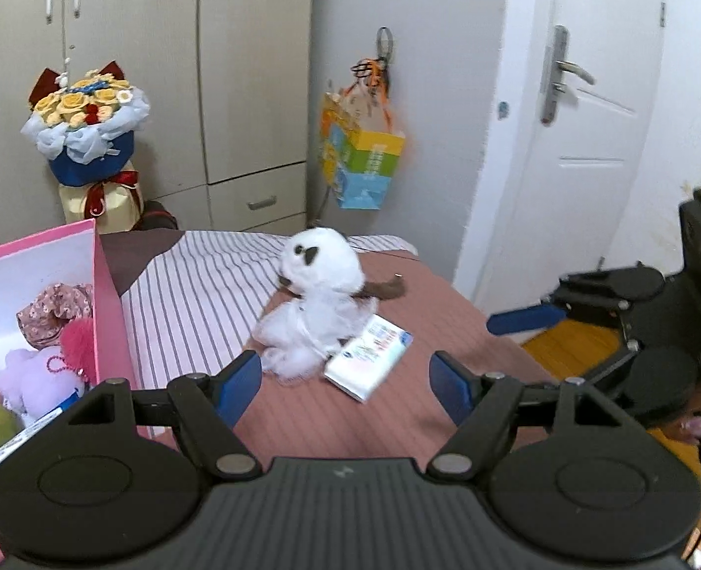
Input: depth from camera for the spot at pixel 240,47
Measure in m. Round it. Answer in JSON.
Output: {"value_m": 0.79}
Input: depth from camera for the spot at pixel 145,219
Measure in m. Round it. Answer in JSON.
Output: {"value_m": 0.75}
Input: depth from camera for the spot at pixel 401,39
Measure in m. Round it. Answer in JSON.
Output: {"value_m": 0.67}
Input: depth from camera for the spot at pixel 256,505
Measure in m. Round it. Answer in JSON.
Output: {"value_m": 0.05}
